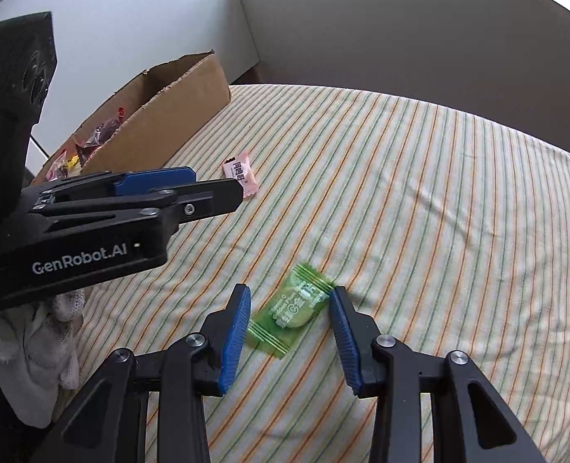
farther item, the green candy at pixel column 292, row 311 vs the spot at column 325, row 440: green candy at pixel column 292, row 311
line length the spot at column 265, row 402 to the green candy at pixel column 292, row 311 (inches): 1.9
the spot at column 292, row 137 → the spot at column 113, row 96 length (inches): 10.9
estimated depth of the spot at column 292, row 137 (inches): 7.8
depth reading for the spot at column 113, row 96 (inches): 10.2
the spot at column 126, row 407 depth estimate (inches): 1.9
